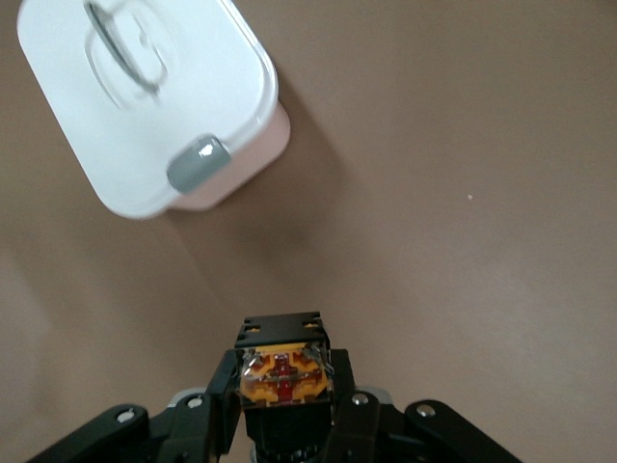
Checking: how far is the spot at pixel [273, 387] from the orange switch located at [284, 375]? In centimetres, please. 0.6 centimeters
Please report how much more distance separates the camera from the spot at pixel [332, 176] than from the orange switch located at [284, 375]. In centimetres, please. 35.5 centimeters
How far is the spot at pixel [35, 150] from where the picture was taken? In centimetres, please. 63.4 centimeters
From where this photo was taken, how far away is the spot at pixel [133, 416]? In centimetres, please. 10.7 centimeters
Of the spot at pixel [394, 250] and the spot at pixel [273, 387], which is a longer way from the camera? The spot at pixel [394, 250]
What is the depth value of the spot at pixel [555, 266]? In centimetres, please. 42.0 centimeters
